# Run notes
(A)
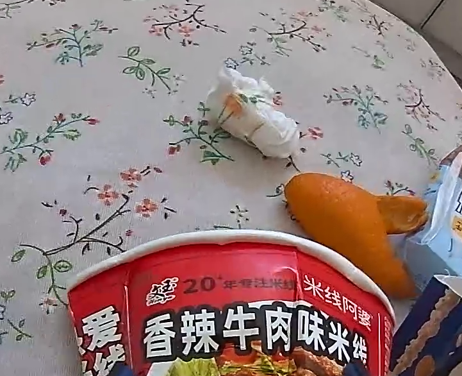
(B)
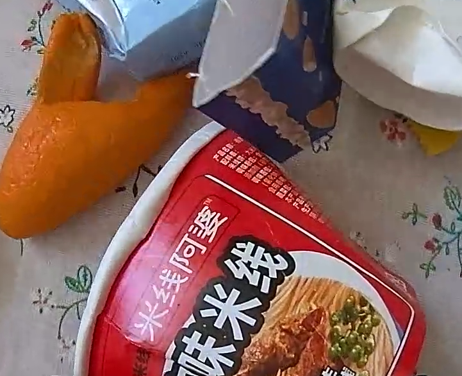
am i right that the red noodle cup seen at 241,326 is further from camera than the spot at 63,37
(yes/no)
no
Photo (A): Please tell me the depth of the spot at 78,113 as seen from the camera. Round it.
About 21 cm from the camera.
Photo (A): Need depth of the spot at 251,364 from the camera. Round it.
The camera is 10 cm from the spot at 251,364.
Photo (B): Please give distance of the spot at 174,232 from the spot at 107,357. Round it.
Approximately 3 cm.
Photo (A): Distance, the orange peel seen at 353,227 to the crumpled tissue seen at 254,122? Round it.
Best guess: 7 cm.
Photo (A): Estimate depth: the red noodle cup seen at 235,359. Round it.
Looks like 10 cm.
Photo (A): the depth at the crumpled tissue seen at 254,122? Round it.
Estimated at 21 cm.
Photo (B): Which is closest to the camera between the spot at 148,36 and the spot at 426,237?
The spot at 148,36 is nearer.
